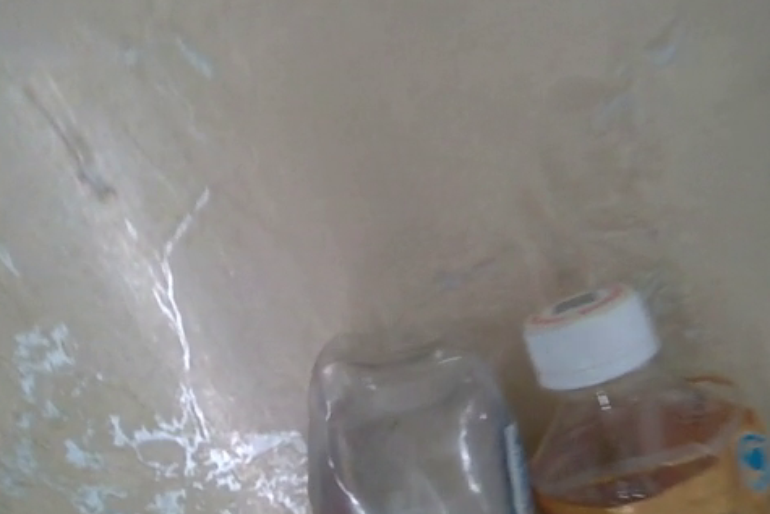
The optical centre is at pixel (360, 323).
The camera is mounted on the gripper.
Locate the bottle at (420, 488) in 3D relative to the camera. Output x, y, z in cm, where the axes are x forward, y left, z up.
(15.4, -1.4, -4.0)

